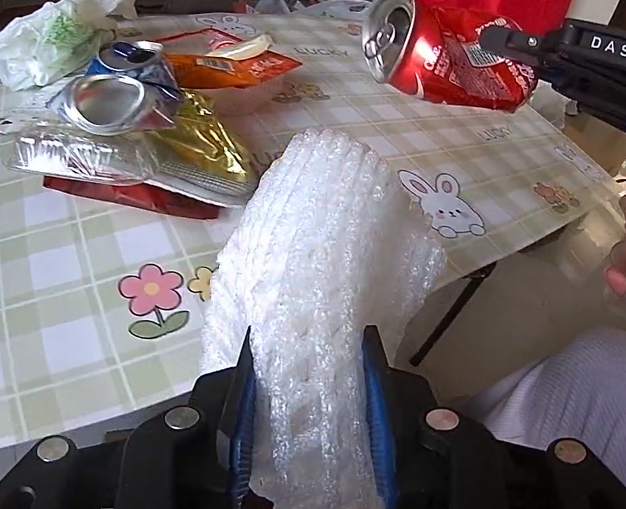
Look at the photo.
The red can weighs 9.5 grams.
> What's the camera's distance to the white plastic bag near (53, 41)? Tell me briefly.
That's 29.5 cm.
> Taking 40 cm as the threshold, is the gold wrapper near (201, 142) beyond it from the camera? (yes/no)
no
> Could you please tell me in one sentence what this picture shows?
Black grippers are handling items of rubbish, including white bubbly packaging and a red can, at a table with a checked, bunny-patterned cover.
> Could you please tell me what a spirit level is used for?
A spirit level is used to check whether a surface is perfectly horizontal or vertical.
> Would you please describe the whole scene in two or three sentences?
A table with a green and white checked cover, decorated with bunnies and flowers, holds a pile of crushed cans, wrappers and clear plastic. In the foreground a black gripper has white bubbly packaging between its jaws, while another black gripper at the upper right holds a red can. Part of a person's light-coloured clothing is visible at the right, above a pale floor.
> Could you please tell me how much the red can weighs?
9.5 grams
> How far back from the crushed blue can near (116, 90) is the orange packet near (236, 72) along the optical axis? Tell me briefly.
by 15.3 cm
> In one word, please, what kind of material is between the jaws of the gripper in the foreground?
Packaging
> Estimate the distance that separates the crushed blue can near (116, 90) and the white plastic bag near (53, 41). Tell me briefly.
About 15.8 cm, straight-line.
